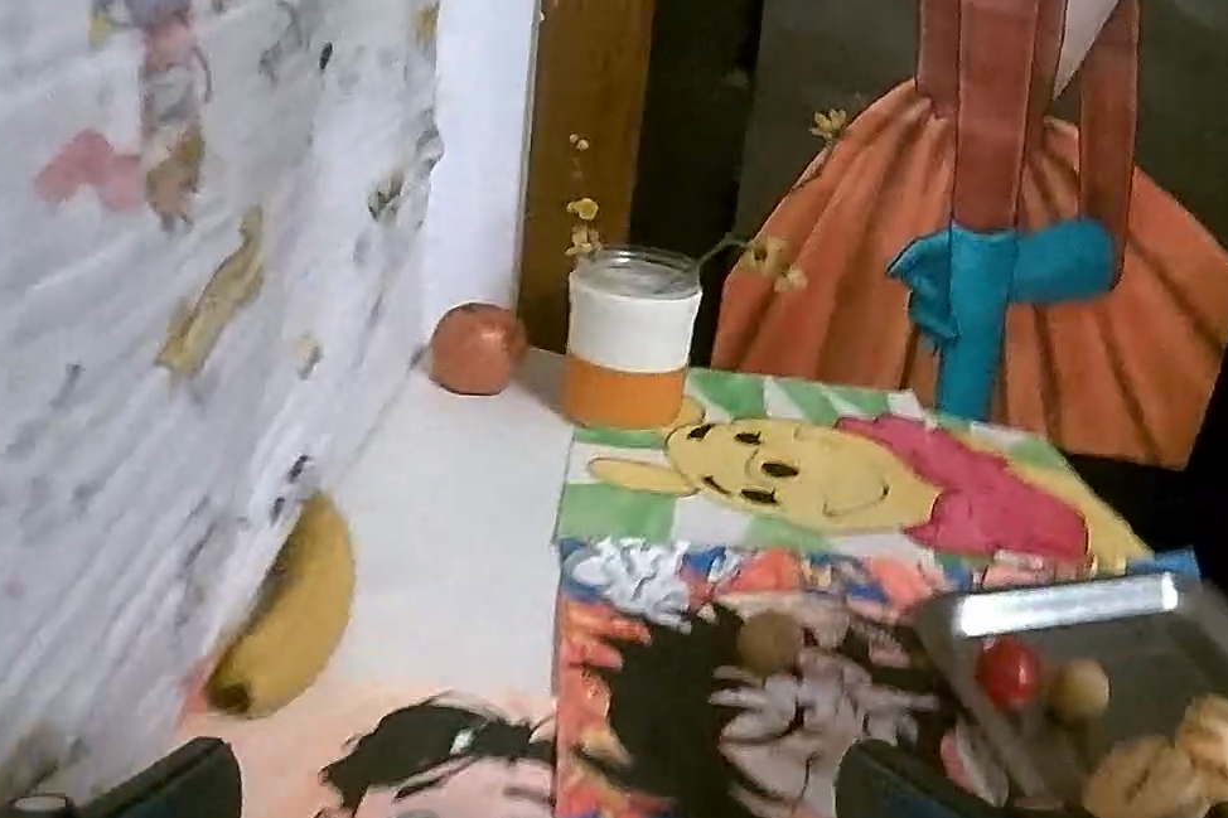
<question>Looking from the camera, where would a wedge on the tan round fruit at (1082, 691) stop it from drifting sideways into the brown round fruit at (773, 644), left or right?
[a] left [b] right</question>
<answer>a</answer>
<question>Leave the leftmost of the two items and take the other. Which one gets taken, the tan round fruit at (1082, 691) or the orange-red fruit at (480, 348)?
[a] the orange-red fruit [b] the tan round fruit</question>
<answer>b</answer>
<question>Is it wrong to say that the banana sits right of the orange-red fruit at (480, 348) from the camera's point of view?
[a] yes [b] no</question>
<answer>a</answer>
<question>If the brown round fruit at (773, 644) were picked up and set down right beside the orange-red fruit at (480, 348), would it have moved mostly toward the camera or away from the camera?
[a] away from the camera [b] toward the camera</question>
<answer>a</answer>
<question>At a constant speed, which of the orange-red fruit at (480, 348) or the banana would the camera reach later if heading straight for it?
[a] the orange-red fruit [b] the banana</question>
<answer>a</answer>
